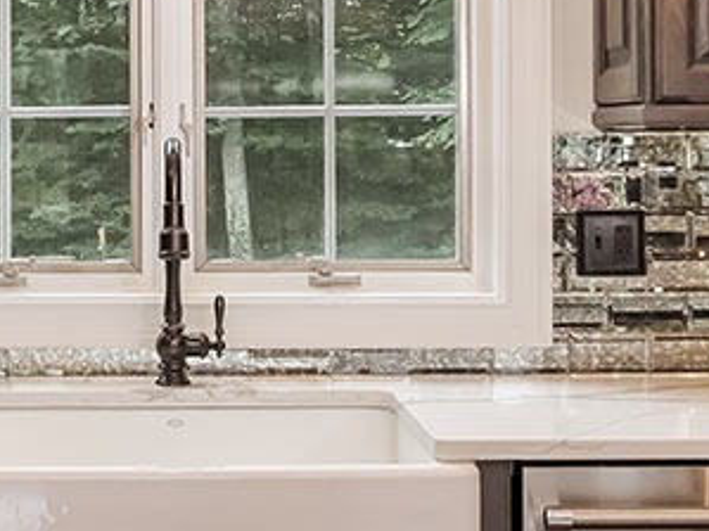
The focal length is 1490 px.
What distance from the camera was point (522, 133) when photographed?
277 centimetres

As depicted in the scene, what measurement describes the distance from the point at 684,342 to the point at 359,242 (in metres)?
0.62

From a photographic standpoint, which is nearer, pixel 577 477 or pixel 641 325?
pixel 577 477

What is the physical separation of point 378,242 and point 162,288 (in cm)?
42

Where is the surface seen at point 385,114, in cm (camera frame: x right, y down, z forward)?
(6, -29, 286)

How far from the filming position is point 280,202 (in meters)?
2.85

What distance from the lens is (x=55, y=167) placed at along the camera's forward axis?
9.17 ft

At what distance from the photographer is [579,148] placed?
2798mm

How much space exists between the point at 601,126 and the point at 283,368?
0.72 metres

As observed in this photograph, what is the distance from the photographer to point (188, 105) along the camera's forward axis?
2.78 meters

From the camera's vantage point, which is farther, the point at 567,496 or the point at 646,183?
the point at 646,183

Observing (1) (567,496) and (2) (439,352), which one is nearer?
(1) (567,496)

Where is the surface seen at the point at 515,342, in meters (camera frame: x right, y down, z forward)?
(0.29, 0.14, 2.82)

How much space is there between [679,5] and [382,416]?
84cm

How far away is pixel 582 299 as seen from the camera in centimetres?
283

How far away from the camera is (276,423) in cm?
261

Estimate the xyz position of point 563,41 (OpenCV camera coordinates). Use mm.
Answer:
(384, -417, 2797)

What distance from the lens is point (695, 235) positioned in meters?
2.82

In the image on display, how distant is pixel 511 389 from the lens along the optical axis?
266 centimetres

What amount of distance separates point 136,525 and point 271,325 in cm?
71

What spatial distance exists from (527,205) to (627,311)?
27 centimetres
